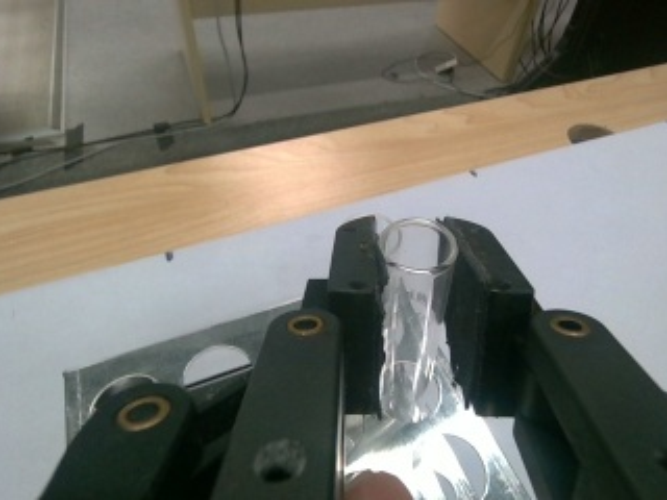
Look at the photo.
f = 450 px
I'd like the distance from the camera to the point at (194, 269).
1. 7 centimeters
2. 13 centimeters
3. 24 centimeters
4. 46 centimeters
3.
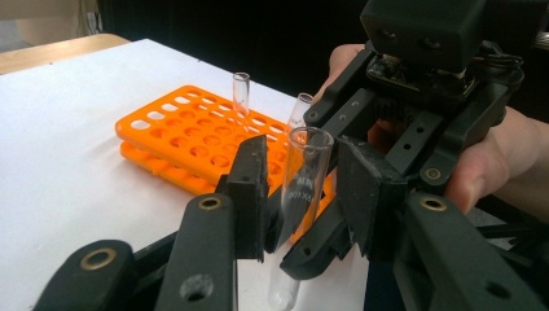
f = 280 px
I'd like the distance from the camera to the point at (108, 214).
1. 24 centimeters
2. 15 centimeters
1.
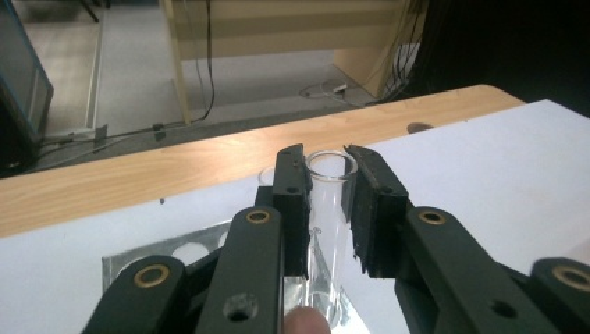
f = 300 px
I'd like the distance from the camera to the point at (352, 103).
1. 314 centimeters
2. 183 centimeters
2.
